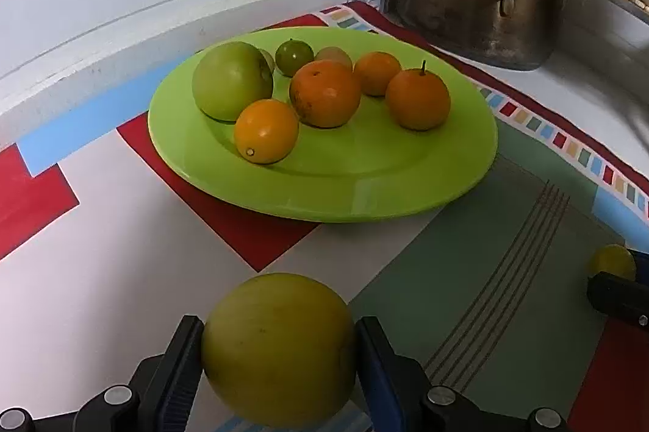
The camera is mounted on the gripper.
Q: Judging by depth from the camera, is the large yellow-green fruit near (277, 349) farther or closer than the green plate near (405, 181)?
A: Closer
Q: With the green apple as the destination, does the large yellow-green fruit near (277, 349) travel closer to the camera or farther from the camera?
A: Farther
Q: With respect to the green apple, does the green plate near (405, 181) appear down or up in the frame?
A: Down
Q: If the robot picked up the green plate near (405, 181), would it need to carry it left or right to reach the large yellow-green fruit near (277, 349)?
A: Left
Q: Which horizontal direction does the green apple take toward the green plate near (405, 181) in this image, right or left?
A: Right
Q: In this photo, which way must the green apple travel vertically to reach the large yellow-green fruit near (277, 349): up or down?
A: Down
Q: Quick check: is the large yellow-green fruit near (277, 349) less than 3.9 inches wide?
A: Yes
